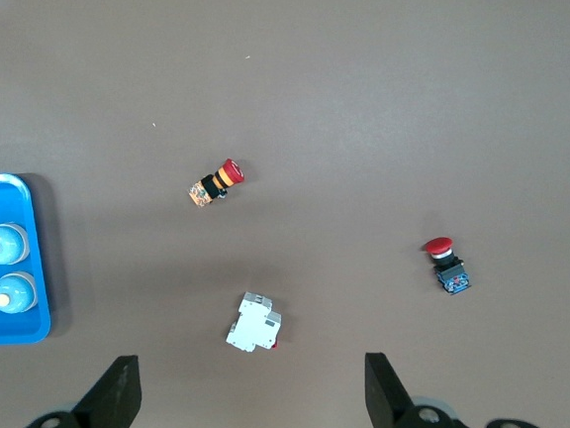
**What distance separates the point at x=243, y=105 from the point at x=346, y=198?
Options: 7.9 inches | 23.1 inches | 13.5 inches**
7.9 inches

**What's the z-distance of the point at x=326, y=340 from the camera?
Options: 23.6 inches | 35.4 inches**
23.6 inches

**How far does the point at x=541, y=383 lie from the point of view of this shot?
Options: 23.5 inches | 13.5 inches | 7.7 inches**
23.5 inches

